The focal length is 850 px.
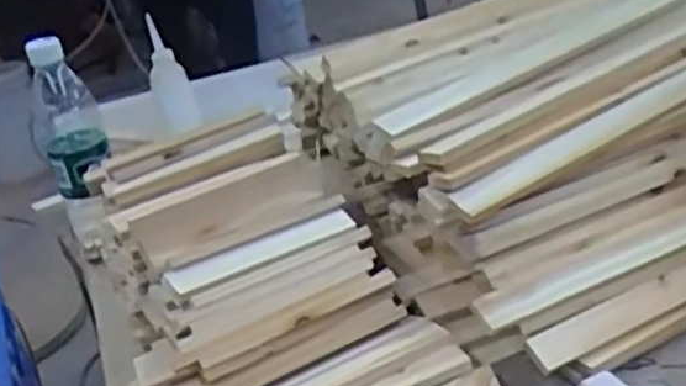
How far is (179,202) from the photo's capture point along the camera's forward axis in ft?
2.361

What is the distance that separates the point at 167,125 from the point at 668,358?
0.837 metres

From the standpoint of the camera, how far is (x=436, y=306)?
2.256 feet

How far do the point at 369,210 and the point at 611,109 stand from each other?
26.3 cm

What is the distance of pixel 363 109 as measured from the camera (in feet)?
2.411

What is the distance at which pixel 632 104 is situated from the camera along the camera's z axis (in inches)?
27.35

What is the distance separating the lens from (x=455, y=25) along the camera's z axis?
88.9cm

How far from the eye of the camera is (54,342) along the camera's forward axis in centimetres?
210.0

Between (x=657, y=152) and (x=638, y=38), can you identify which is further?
(x=638, y=38)

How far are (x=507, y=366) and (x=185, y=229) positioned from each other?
0.898 feet

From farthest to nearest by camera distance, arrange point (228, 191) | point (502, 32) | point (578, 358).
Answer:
1. point (502, 32)
2. point (228, 191)
3. point (578, 358)

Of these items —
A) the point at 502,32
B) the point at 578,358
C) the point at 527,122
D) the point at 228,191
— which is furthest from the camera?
the point at 502,32

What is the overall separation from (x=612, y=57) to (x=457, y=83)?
15.5 centimetres

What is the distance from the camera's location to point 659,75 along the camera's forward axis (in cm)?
72.2

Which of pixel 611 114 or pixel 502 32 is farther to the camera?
pixel 502 32

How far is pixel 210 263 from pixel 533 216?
255mm

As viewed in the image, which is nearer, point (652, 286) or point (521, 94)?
point (652, 286)

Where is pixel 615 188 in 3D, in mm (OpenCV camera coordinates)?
(225, -4, 684)

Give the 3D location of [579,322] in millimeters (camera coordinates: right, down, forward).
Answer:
(173, 95, 606)

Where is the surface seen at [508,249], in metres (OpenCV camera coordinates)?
(0.128, 0.044, 0.645)

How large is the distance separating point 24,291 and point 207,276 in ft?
5.474

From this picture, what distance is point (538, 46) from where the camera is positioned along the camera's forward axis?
74.7cm

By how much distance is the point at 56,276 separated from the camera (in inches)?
85.64
